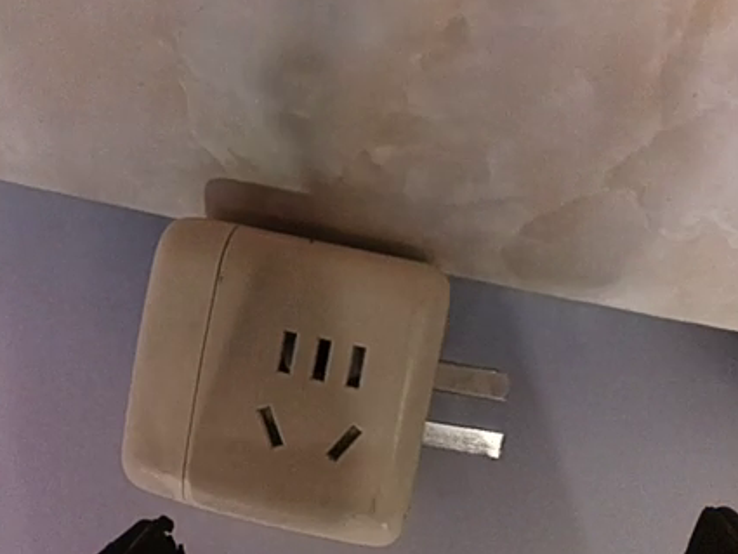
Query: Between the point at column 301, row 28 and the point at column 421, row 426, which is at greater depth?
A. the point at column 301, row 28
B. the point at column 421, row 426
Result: B. the point at column 421, row 426
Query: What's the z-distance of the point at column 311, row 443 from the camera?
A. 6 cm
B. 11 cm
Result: B. 11 cm
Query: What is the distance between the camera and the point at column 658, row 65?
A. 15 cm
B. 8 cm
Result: B. 8 cm
